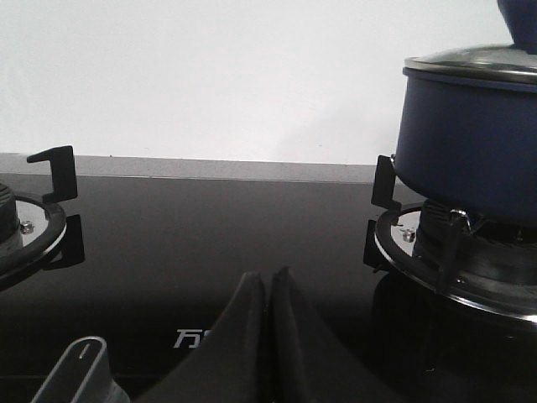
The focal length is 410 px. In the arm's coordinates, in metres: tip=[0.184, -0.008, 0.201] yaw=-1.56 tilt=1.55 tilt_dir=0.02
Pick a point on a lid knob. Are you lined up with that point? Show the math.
Lid knob: pixel (518, 13)
Spot straight below the gripper: below the picture
Error right in the picture ≈ 0.162 m
Error up in the picture ≈ 0.198 m
Picture right, in the arm's axes = (cos(yaw), sin(yaw)) = (cos(-1.56), sin(-1.56)) = (0.011, -1.000)
Picture up, in the arm's axes = (-sin(yaw), cos(yaw)) = (1.000, 0.011)
Move = error right × picture right + error up × picture up = 0.162 × (0.011, -1.000) + 0.198 × (1.000, 0.011) = (0.200, -0.160) m
Goal = tip + move = (0.184, -0.008) + (0.200, -0.160) = (0.384, -0.168) m
Length of the move = √(0.200² + (-0.160)²) = 0.256 m
Lined up (within 0.02 m)? 0.256 ≥ 0.02, so no
